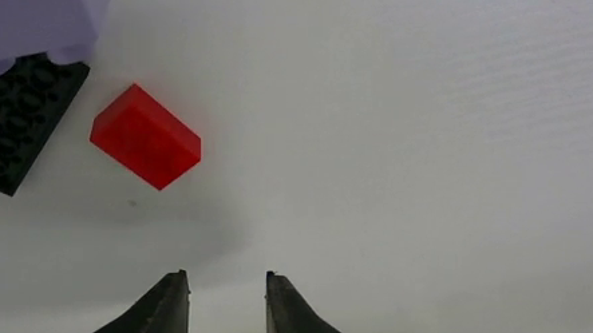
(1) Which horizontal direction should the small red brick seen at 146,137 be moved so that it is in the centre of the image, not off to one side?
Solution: Right.
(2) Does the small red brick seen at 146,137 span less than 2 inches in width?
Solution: Yep.
